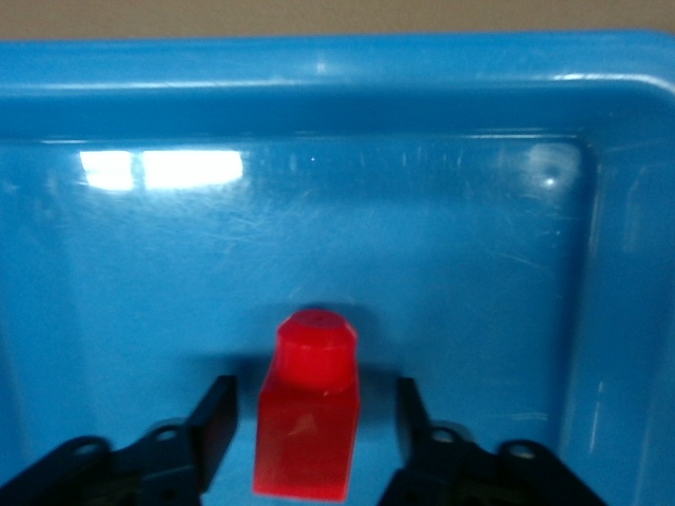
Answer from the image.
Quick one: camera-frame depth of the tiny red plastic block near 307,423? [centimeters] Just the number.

12.5

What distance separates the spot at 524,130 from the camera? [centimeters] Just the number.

13.0

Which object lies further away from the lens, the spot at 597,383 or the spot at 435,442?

spot at 597,383

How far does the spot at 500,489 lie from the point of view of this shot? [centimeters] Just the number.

10.0

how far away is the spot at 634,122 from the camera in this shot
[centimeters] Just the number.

11.5

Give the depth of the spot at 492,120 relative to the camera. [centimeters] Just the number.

12.3

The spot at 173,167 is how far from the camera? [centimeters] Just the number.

13.6

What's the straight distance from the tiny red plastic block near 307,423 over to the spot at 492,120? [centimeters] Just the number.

10.8

